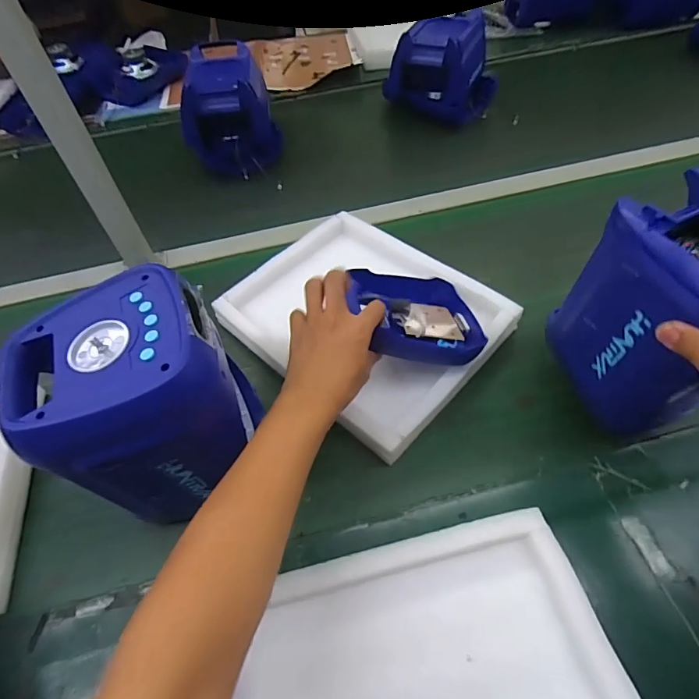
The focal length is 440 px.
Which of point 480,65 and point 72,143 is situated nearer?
point 72,143

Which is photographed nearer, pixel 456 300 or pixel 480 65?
pixel 456 300

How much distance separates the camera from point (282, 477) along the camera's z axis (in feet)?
1.177

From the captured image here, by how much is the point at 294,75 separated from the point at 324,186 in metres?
0.470

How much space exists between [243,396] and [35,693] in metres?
0.340

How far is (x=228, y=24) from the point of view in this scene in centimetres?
184.0

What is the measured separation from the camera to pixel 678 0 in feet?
4.242

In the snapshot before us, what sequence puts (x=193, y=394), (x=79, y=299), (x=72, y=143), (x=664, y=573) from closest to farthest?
(x=193, y=394), (x=79, y=299), (x=664, y=573), (x=72, y=143)

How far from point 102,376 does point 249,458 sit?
132mm

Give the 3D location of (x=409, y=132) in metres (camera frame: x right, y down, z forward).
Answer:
(0.141, -0.506, 1.022)

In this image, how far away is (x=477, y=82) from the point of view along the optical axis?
1.045 m

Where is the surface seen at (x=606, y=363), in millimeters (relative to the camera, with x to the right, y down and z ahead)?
(263, 14, 450)

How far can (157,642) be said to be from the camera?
0.264 m

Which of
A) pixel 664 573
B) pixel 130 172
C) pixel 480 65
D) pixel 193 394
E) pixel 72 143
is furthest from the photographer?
pixel 130 172

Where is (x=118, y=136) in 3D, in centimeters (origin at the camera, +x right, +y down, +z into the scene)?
(-58.3, -53.8, 111.1)

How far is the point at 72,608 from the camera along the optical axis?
0.452m

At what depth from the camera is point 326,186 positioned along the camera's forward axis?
0.990 meters

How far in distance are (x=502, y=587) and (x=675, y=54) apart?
1491 mm

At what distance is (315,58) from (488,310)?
110.9 centimetres

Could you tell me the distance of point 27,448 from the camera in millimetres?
340

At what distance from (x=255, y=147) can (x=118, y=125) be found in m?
0.478

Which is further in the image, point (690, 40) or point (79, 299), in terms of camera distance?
point (690, 40)

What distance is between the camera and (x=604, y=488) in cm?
49.8
